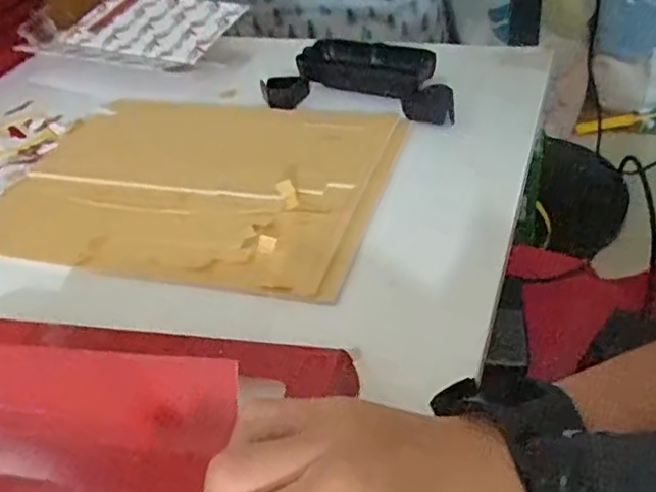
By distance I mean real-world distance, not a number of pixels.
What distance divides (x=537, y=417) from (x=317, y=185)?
0.232 meters

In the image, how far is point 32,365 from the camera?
0.303m

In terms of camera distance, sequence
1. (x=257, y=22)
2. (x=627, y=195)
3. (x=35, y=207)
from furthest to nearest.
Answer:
(x=257, y=22)
(x=627, y=195)
(x=35, y=207)

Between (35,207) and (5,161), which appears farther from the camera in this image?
(5,161)

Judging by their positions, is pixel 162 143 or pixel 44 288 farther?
pixel 162 143

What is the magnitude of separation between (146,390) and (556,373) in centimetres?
48.0

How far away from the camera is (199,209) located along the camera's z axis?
1.355 feet

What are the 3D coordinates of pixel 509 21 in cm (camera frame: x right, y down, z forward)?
(37.9, -46.8, 130.6)

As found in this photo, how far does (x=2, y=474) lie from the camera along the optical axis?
0.270m

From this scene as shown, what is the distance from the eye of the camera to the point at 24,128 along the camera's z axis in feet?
1.782

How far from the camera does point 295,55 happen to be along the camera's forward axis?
533 millimetres

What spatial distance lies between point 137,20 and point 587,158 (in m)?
0.895

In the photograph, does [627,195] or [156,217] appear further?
[627,195]

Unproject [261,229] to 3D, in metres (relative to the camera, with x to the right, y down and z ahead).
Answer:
(-0.040, -0.010, 0.385)

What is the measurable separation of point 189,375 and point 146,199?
0.624 feet

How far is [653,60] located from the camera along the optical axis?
4.585 ft

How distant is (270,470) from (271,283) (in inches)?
6.33

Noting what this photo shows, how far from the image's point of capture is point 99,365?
0.287 m

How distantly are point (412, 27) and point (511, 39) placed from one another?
0.220m

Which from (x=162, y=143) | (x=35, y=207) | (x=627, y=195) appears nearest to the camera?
(x=35, y=207)

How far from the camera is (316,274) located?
1.156 feet

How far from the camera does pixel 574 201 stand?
1.206 meters

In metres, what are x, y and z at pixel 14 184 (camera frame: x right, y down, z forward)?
(-0.220, -0.044, 0.465)
